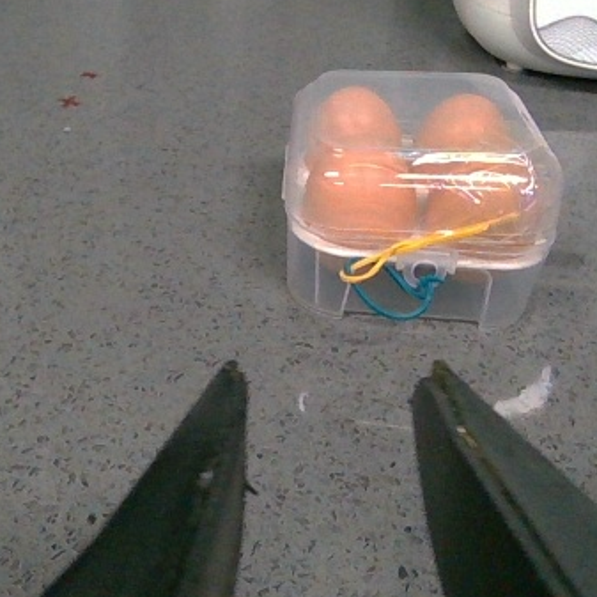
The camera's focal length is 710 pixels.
Q: Tell me how far into the scene the box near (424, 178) sits, measured from the camera. Reply in plain English.
A: Measured from the camera, the box is 24.5 centimetres away.
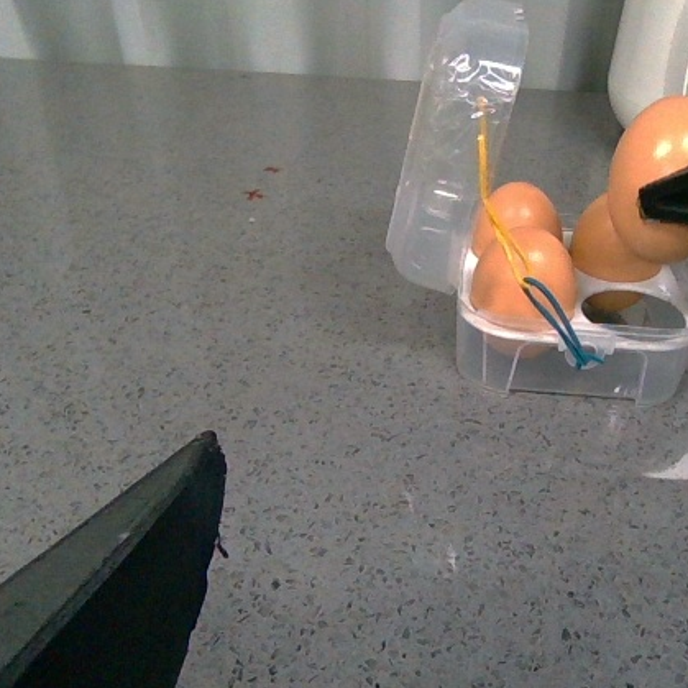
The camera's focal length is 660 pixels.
Q: Tell me how far into the scene the box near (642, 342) sits, measured from the camera. Reply in plain English.
A: Measured from the camera, the box is 24.6 centimetres away.
